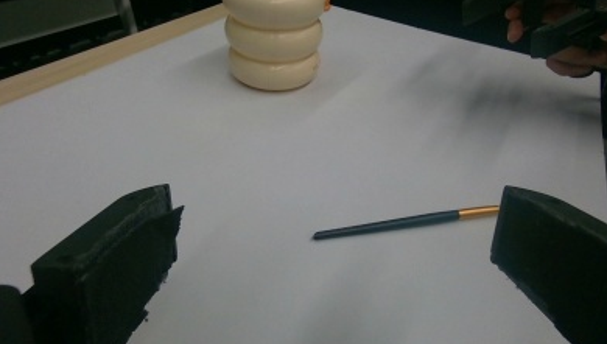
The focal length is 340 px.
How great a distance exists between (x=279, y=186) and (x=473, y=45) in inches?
15.86

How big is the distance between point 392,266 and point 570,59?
0.924 ft

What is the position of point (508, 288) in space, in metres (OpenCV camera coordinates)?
(0.131, 0.075, 0.214)

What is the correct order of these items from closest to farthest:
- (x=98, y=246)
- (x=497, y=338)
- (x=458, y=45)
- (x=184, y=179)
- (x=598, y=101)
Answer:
(x=98, y=246), (x=497, y=338), (x=184, y=179), (x=598, y=101), (x=458, y=45)

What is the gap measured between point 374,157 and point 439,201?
0.066 m

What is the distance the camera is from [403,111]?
1.167ft

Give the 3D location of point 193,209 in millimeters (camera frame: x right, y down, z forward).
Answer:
(-79, 27, 243)

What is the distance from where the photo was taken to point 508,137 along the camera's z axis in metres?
0.334

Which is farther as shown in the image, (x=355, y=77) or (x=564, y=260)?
(x=355, y=77)

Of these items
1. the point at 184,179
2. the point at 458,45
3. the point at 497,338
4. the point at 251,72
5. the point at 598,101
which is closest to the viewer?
the point at 497,338

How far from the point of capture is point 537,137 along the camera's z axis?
0.338 m

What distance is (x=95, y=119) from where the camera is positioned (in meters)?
0.311

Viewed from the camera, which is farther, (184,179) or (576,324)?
(184,179)

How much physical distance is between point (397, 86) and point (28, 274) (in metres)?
0.371

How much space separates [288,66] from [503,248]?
0.298m

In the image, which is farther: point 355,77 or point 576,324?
point 355,77

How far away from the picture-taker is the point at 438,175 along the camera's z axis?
0.287 meters

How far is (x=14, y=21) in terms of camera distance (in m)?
1.417

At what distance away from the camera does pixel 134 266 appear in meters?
0.071

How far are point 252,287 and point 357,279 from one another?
0.213 feet

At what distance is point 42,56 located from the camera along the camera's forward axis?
5.012 ft

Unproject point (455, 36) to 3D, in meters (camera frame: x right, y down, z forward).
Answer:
(0.246, -0.220, 0.548)

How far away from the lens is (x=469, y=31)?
1.776ft
